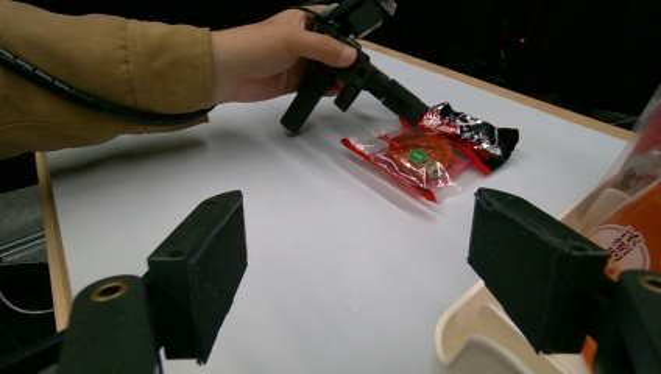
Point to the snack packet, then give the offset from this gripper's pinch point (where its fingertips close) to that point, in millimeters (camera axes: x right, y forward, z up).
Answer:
(429, 156), offset (82, 198, 34)

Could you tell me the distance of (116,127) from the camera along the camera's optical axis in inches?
11.83

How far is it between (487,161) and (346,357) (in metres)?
0.230

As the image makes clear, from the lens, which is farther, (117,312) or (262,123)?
(262,123)

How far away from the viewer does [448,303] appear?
21.6 cm

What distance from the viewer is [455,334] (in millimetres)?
157

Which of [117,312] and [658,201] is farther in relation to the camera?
[658,201]

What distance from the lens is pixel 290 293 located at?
0.223 meters

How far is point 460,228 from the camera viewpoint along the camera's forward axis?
268 mm

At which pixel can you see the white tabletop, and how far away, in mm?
(312, 234), 264 mm

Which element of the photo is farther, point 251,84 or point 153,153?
point 153,153

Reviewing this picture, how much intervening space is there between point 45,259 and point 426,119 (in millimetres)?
1297

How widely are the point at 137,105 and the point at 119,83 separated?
22 mm

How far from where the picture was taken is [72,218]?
0.281 metres

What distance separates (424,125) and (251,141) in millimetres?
191

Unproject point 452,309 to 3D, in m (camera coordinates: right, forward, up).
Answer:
(0.055, 0.152, -0.055)

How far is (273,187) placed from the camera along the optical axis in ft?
1.018

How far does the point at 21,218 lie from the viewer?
1.228 meters

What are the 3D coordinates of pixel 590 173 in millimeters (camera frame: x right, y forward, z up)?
(249, 322, 13)
